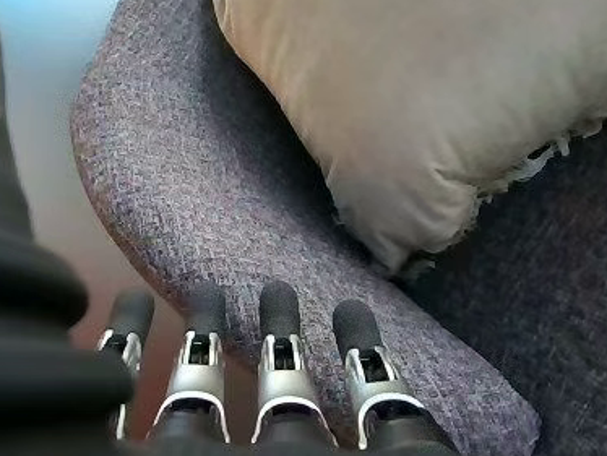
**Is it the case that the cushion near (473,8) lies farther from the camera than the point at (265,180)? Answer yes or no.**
no

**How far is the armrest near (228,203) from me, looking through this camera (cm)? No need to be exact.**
39

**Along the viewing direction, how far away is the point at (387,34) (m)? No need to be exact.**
0.39

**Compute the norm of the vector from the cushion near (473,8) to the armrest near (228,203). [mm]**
226

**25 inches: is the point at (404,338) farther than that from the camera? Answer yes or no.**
no

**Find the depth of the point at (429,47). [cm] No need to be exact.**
38

